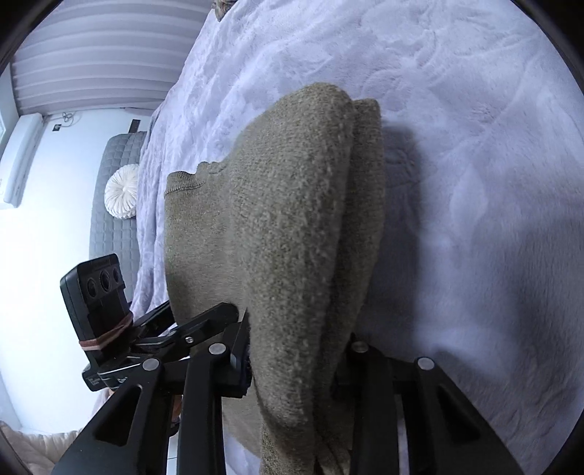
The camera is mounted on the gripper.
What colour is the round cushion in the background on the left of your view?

White or cream

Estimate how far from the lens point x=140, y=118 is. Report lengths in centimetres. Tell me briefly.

The depth is 156.7cm.

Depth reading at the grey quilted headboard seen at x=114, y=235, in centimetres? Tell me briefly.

The camera is 111.0cm from the grey quilted headboard seen at x=114, y=235.

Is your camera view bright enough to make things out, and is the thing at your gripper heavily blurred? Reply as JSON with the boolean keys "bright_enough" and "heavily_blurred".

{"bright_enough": true, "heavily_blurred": false}

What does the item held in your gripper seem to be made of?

Soft, fuzzy knitted fabric

